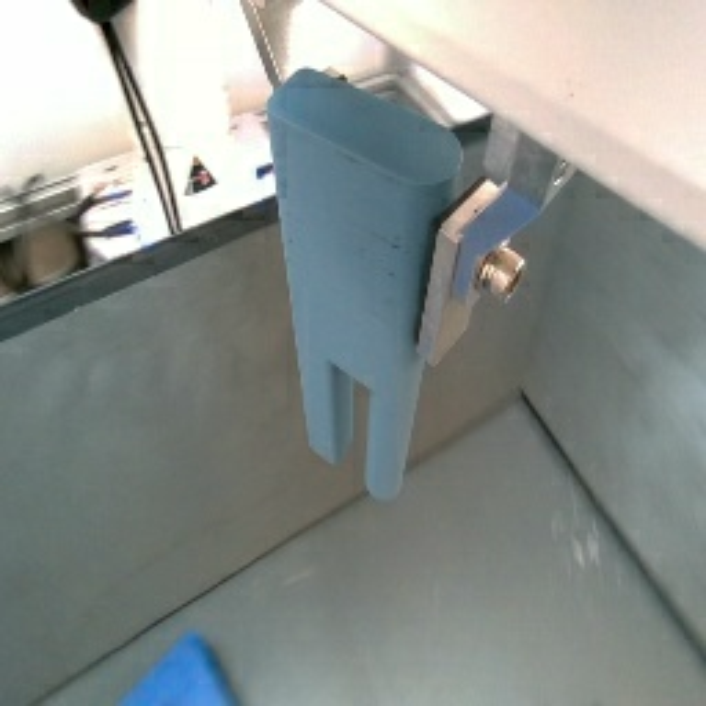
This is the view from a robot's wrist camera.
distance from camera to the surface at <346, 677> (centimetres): 35
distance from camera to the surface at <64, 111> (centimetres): 68
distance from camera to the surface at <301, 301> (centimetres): 16
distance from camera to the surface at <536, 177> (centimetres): 10
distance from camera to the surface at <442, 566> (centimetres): 40
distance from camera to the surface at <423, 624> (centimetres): 37
